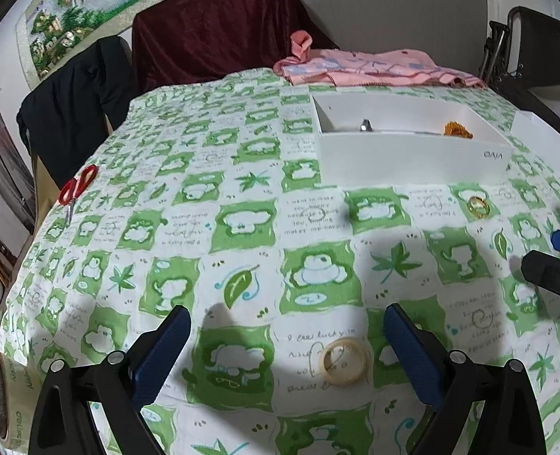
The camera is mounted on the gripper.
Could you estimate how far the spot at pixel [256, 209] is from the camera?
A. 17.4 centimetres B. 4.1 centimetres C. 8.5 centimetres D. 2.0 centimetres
A. 17.4 centimetres

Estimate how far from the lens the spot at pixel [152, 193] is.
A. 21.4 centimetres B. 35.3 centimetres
A. 21.4 centimetres

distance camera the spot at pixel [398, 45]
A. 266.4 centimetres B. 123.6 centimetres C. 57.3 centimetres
C. 57.3 centimetres

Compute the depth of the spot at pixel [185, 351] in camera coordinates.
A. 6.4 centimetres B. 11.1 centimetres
B. 11.1 centimetres

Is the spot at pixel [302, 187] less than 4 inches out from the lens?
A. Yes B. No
B. No

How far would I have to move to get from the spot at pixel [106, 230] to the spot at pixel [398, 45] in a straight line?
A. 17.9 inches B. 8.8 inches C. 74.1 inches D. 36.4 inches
D. 36.4 inches

